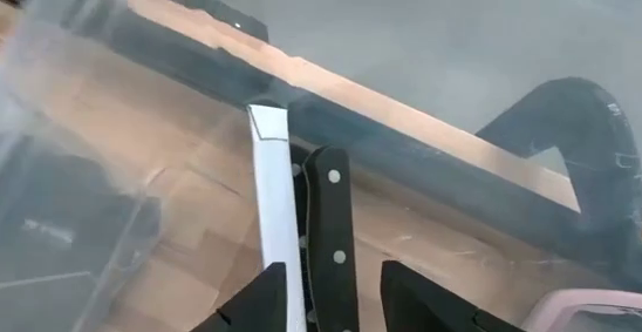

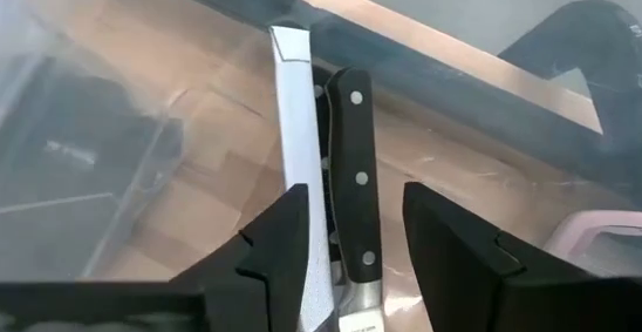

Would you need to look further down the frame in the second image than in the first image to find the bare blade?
no

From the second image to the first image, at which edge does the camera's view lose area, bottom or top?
bottom

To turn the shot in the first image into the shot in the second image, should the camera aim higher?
no

